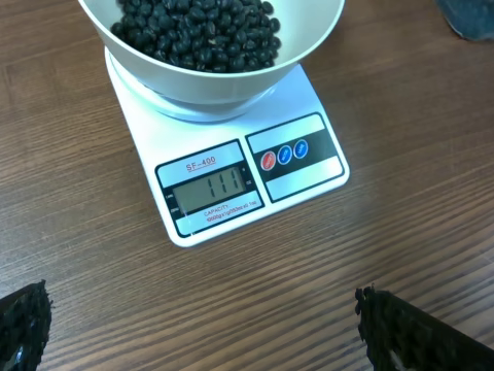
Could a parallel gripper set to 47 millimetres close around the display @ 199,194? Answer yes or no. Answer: Yes
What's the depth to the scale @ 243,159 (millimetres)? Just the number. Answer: 253
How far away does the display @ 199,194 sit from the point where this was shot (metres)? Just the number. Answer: 0.243
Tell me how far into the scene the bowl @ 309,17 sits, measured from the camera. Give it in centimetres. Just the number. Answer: 23.3
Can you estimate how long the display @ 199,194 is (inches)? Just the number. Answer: 2.0
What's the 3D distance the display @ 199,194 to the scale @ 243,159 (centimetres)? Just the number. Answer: 4.3
